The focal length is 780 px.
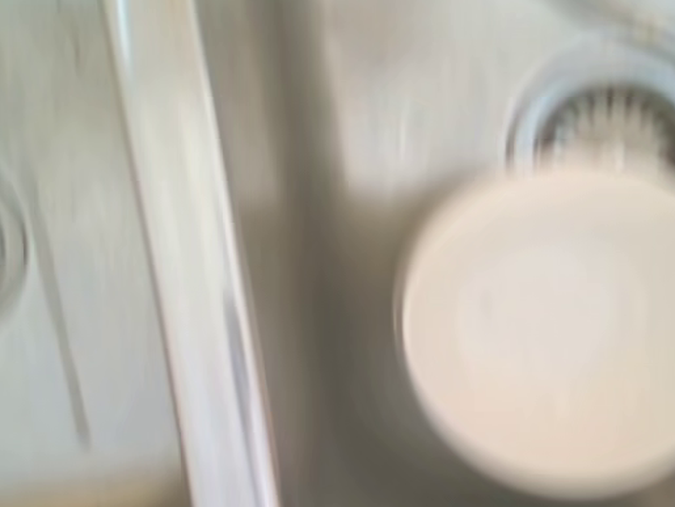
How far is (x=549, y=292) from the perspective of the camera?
374 millimetres

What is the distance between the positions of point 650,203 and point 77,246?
317 millimetres

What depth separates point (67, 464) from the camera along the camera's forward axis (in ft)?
1.579

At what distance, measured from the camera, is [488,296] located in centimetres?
37.4

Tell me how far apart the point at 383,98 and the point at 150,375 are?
21.5 centimetres

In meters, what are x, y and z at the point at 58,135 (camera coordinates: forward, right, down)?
(0.463, -0.162, -0.068)

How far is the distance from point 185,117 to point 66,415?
11.81 inches

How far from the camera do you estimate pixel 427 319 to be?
37.1 cm

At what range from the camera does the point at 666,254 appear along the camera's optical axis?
36.9 centimetres

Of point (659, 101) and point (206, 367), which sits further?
point (659, 101)

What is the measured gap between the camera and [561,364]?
1.234ft

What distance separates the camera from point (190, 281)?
0.246 meters

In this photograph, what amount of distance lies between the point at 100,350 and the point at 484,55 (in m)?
0.284

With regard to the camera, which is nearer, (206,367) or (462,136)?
(206,367)

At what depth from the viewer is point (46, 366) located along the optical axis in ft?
1.562

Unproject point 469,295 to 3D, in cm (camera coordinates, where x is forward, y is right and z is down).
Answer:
(37.3, 6.3, 2.0)
